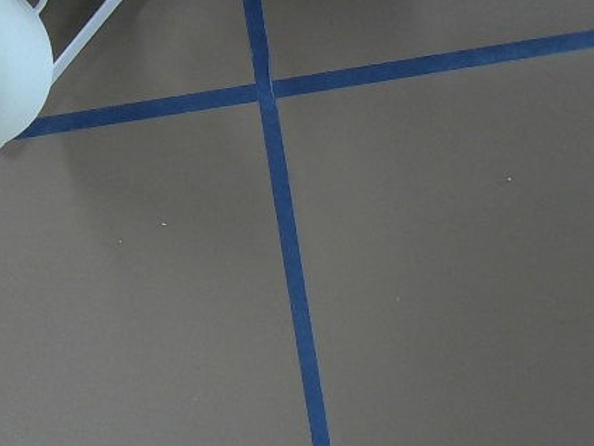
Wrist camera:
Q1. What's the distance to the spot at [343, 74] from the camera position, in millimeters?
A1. Estimated at 353 millimeters.

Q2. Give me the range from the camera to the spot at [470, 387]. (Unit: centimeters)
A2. Depth: 36.9 centimeters.

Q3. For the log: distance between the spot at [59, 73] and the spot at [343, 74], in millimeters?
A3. approx 154 millimeters

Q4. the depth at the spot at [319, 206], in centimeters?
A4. 35.8 centimeters, roughly.

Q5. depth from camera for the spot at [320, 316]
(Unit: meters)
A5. It's roughly 0.362 meters from the lens.

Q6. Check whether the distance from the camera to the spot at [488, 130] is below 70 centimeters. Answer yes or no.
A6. Yes

